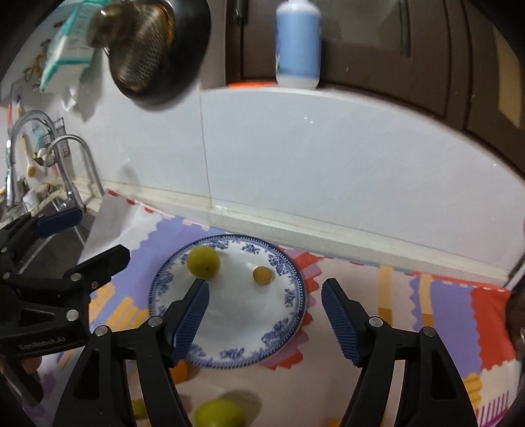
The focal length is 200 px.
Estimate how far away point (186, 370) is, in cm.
16.6
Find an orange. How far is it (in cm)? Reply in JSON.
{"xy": [179, 372], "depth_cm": 15.4}
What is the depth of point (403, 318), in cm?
22.7
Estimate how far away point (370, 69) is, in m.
0.195
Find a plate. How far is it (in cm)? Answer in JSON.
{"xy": [248, 321], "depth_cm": 23.5}
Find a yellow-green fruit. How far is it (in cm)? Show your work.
Location: (203, 261)
Edges: (191, 250), (215, 274)
Size in pixels = √((215 − 191)² + (274 − 250)²) = 34 px
True size ≈ 4.8 cm
Distance = focal length × true size / size in pixels = 200 × 4.8 / 34 = 28.2 cm
